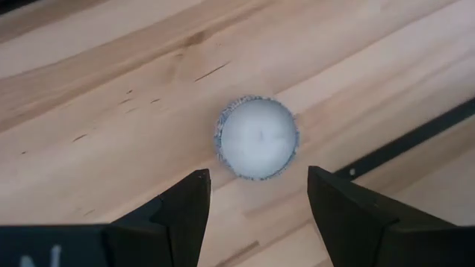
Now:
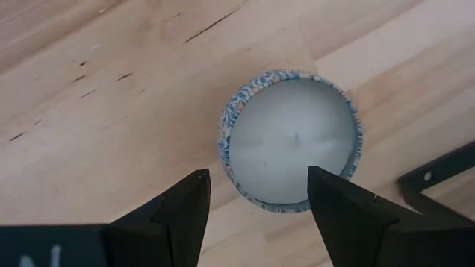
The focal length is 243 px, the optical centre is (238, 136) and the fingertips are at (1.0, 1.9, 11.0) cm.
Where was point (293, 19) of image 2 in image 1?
[261, 69]
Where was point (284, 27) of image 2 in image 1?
[256, 73]
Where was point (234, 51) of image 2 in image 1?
[225, 87]
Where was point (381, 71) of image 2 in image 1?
[316, 102]
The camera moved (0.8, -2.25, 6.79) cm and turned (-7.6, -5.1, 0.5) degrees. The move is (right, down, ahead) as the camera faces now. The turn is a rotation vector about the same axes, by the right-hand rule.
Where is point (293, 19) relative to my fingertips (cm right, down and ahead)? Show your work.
Match in image 1: (261, 69)
Lens distortion: small, but the parallax is too slight for a reliable depth
Depth by eye ≈ 12.0 cm
Right of the camera = (x - centre x) × depth / focal length = (293 - 238) × 12.0 / 243 = 2.7 cm
Down from the camera = (y - centre y) × depth / focal length = (19 - 136) × 12.0 / 243 = -5.8 cm
From the fingertips = (right, down, depth) - fingertips = (2.7, -5.8, 12.0) - (1.0, 1.9, 11.0) = (1.7, -7.7, 1.0) cm
Between the fingers? no
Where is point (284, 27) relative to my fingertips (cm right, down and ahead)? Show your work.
Match in image 1: (256, 73)
Lens distortion: small
With the camera's turn undone = (256, 73) rotated by (7.6, 5.1, -0.5) degrees = (279, 36)
Disparity in y = 36 - 27 = 9 px, too small to triangulate
Depth by eye ≈ 12.0 cm
Right of the camera = (x - centre x) × depth / focal length = (284 - 238) × 12.0 / 243 = 2.3 cm
Down from the camera = (y - centre y) × depth / focal length = (27 - 136) × 12.0 / 243 = -5.4 cm
From the fingertips = (right, down, depth) - fingertips = (2.3, -5.4, 12.0) - (1.0, 1.9, 11.0) = (1.3, -7.3, 1.0) cm
Between the fingers? no
